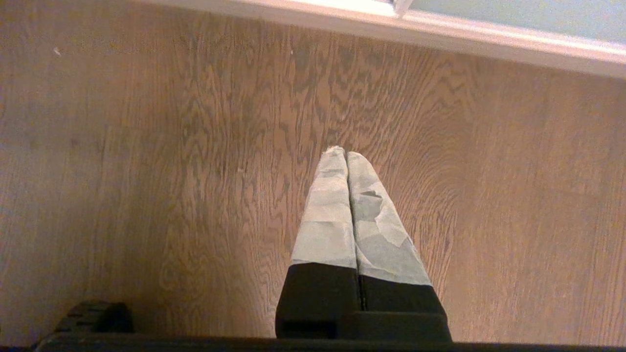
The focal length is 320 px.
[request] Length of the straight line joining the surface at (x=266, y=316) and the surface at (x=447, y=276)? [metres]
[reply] Close to 0.338 metres.
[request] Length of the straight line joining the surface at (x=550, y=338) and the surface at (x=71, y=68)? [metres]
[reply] Close to 0.992 metres.
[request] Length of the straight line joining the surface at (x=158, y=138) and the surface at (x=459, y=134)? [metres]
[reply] Close to 0.531 metres.
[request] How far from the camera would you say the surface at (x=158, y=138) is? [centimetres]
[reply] The surface at (x=158, y=138) sits about 54.6 centimetres away.
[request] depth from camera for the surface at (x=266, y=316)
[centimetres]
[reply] 56.7 centimetres, roughly.
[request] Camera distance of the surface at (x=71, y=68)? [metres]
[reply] 0.536 metres.
